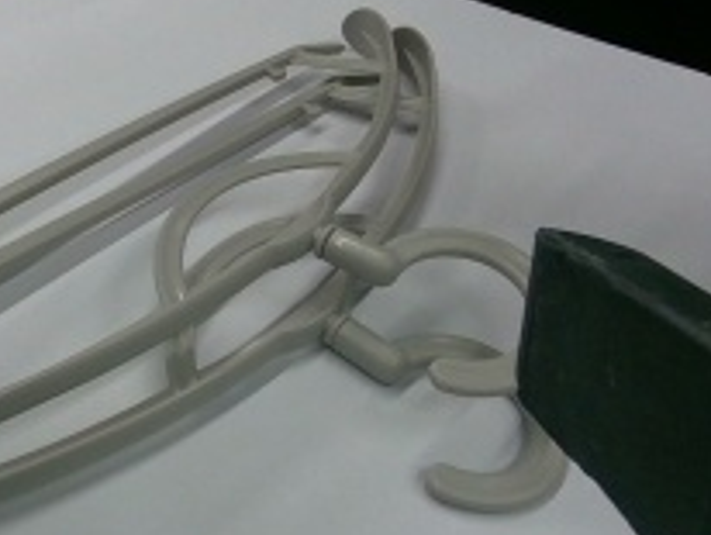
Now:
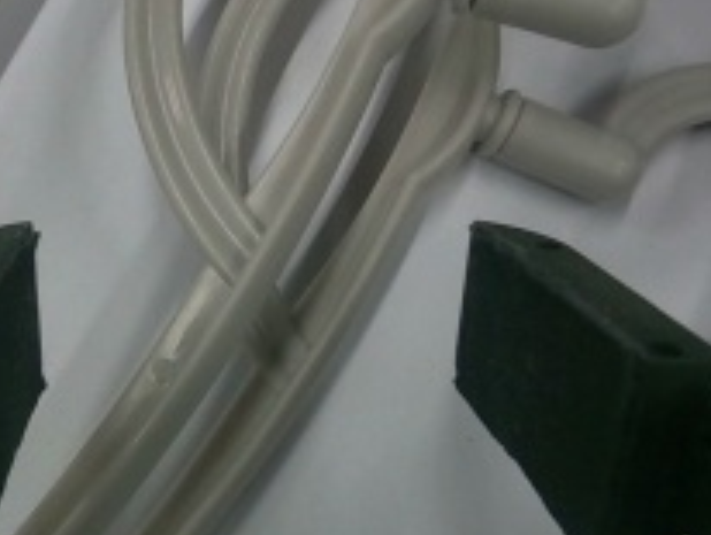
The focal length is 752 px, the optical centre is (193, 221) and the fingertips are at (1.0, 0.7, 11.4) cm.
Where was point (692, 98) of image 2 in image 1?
[444, 346]
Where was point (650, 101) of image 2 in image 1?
[424, 342]
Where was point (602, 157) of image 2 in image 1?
[385, 354]
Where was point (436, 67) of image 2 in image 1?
[313, 296]
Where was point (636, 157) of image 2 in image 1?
[402, 359]
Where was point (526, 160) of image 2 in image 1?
[346, 347]
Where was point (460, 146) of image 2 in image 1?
[311, 327]
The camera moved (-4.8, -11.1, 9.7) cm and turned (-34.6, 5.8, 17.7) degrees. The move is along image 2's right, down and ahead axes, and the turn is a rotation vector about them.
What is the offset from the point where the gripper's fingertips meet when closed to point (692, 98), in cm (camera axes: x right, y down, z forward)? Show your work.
Same point in image 1: (444, 346)
Lens distortion: small
With the camera's turn undone = (444, 346) rotated by (34.6, -5.8, -17.7) degrees = (338, -204)
Disparity in x = 338 - 692 = -354 px
Pixels from centre = 338 - 193 = 145 px
Depth = (focal length × move right - pixels from centre × move ahead) / disparity = (752 × (-4.8) - 145 × 9.7) / (-354) = (-3609.6 - 1406.5) / (-354) = -5016.1 / (-354) = 14.2 cm
Right of the camera = (x - centre x) × depth / focal length = (692 - 193) × 14.2 / 752 = 9.4 cm
Down from the camera = (y - centre y) × depth / focal length = (98 - 221) × 14.2 / 752 = -2.3 cm
From the fingertips = (right, down, depth) - fingertips = (9.4, -2.3, 14.2) - (1.0, 0.7, 11.4) = (8.4, -3.0, 2.8) cm
Between the fingers? no
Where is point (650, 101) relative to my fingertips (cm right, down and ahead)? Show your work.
Same point in image 1: (424, 342)
Lens distortion: small
With the camera's turn undone = (424, 342) rotated by (34.6, -5.8, -17.7) degrees = (316, -202)
Disparity in x = 316 - 650 = -334 px
Pixels from centre = 316 - 193 = 123 px
Depth = (focal length × move right - pixels from centre × move ahead) / disparity = (752 × (-4.8) - 123 × 9.7) / (-334) = (-3609.6 - 1193.1) / (-334) = -4802.7 / (-334) = 14.4 cm
Right of the camera = (x - centre x) × depth / focal length = (650 - 193) × 14.4 / 752 = 8.8 cm
Down from the camera = (y - centre y) × depth / focal length = (101 - 221) × 14.4 / 752 = -2.3 cm
From the fingertips = (right, down, depth) - fingertips = (8.8, -2.3, 14.4) - (1.0, 0.7, 11.4) = (7.8, -3.0, 3.0) cm
Between the fingers? no
